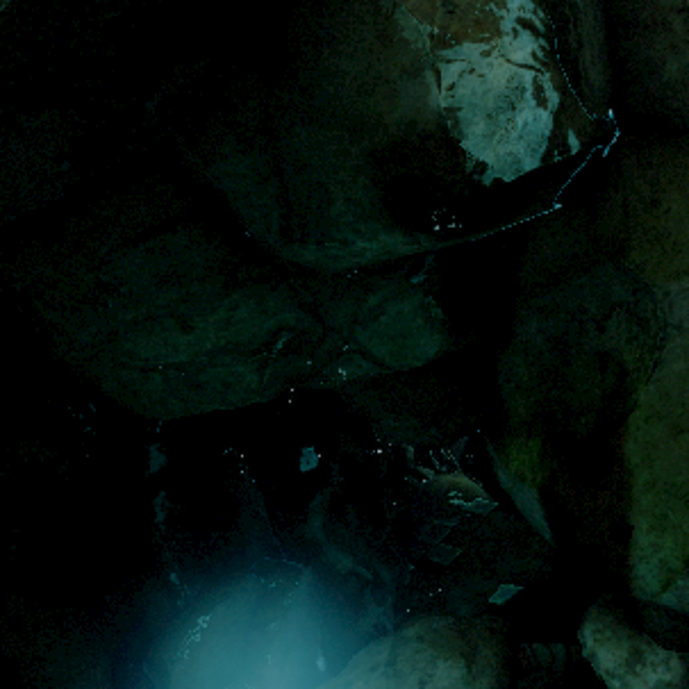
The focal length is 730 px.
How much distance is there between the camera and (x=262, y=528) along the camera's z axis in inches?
853

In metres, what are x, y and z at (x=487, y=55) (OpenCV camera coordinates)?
(1.45, -2.86, 7.61)

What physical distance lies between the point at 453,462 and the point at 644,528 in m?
24.4

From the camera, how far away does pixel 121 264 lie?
1108 centimetres

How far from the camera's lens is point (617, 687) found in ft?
29.5

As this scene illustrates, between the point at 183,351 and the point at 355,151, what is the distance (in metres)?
4.78

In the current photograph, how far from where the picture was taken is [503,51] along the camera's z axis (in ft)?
25.3

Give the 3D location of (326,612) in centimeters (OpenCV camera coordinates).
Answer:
(-54, 827, 2155)

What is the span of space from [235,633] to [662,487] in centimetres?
1527

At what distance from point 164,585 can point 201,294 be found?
12.0 meters

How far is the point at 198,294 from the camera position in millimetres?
11298

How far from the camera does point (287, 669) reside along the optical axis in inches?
807

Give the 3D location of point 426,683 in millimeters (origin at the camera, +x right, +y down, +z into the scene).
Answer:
(1451, 6016, 12311)

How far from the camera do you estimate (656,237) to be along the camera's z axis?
8.44 meters

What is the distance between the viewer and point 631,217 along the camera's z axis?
8614mm

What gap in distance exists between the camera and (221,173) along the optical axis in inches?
390
